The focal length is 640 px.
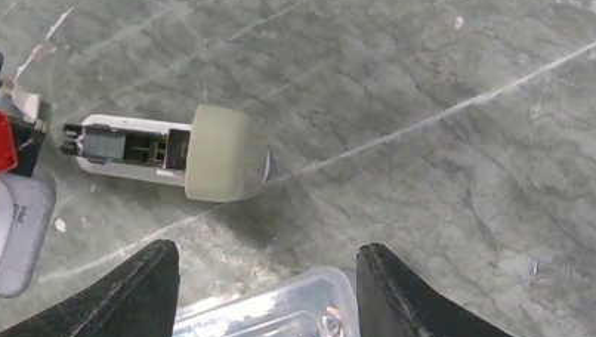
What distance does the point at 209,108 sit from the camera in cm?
18.9

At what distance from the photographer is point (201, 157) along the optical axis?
18.5 cm

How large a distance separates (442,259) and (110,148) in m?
0.16

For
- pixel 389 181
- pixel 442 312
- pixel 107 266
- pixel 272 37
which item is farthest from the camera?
pixel 107 266

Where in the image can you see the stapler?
[170, 154]

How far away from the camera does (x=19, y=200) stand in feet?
0.66

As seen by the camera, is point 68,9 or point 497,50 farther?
point 68,9

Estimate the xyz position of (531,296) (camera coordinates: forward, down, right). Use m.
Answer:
(0.257, 0.051, 0.094)

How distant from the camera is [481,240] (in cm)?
26.6

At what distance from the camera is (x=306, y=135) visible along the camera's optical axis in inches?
11.65

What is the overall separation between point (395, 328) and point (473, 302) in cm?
18.5

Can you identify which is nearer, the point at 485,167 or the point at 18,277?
the point at 18,277

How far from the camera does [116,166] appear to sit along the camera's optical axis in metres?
0.32

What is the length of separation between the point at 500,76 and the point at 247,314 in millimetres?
149

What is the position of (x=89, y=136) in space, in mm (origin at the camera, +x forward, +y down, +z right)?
(306, -15, -100)

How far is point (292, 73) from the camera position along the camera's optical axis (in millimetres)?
300

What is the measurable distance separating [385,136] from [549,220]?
7.6cm

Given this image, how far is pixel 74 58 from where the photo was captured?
13.62 inches
